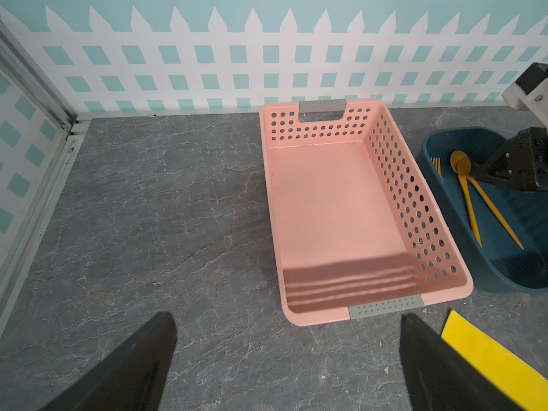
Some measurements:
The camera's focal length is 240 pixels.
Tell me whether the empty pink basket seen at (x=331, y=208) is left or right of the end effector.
right
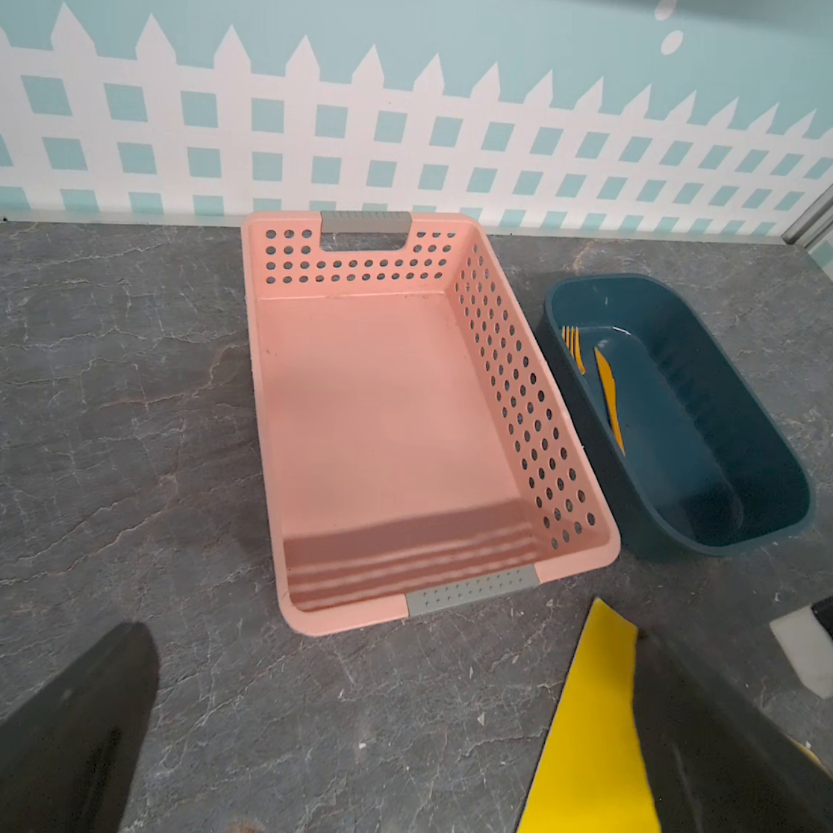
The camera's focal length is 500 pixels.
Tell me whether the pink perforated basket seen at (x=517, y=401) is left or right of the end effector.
right
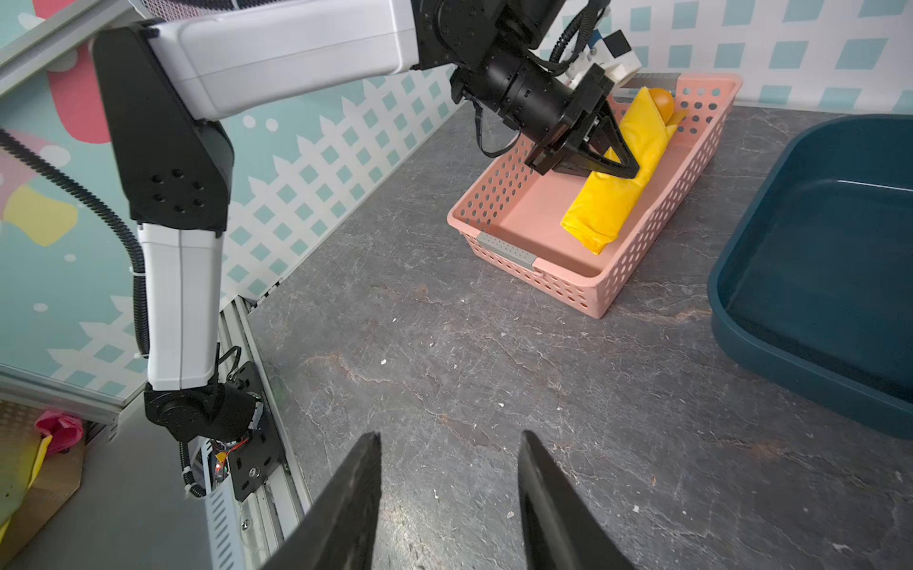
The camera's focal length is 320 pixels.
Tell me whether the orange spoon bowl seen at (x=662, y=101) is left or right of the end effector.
right
